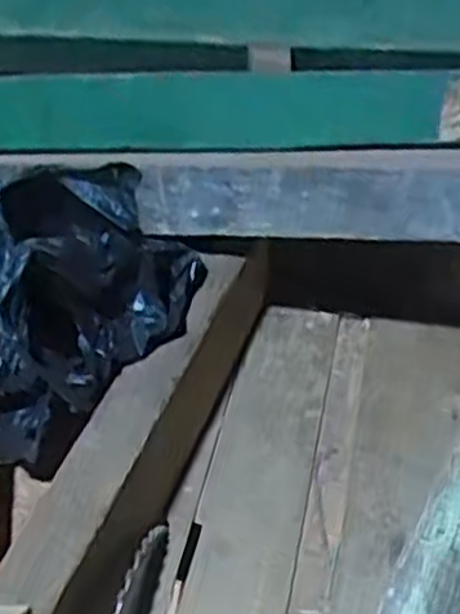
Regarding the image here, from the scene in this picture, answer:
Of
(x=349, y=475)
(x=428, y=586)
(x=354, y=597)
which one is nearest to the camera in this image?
(x=428, y=586)

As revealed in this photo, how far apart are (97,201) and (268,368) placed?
0.274 meters

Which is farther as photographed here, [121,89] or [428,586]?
[121,89]

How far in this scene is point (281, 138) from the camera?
757mm

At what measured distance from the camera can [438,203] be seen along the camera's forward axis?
1.923 feet

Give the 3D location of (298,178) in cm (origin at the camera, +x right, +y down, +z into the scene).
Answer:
(5.1, -9.2, 60.8)

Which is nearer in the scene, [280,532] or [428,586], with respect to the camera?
[428,586]

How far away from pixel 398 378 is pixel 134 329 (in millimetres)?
277

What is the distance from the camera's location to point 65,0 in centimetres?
79.9

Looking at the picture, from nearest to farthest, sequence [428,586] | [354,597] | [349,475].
[428,586]
[354,597]
[349,475]

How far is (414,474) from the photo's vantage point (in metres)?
0.662

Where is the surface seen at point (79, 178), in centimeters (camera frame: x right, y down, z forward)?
(-9.5, -8.0, 53.8)

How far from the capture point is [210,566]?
1.928 feet

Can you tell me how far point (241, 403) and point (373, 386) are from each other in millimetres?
122

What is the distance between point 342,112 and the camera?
723mm

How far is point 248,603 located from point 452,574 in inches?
5.86

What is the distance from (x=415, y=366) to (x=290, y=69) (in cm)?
28.8

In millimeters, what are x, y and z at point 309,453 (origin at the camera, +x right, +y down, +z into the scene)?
(68, 124, 677)

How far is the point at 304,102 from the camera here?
0.726 meters

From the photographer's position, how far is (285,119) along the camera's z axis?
741mm

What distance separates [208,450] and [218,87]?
1.018 ft

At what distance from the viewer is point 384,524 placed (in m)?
0.621

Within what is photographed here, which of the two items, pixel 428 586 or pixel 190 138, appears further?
pixel 190 138
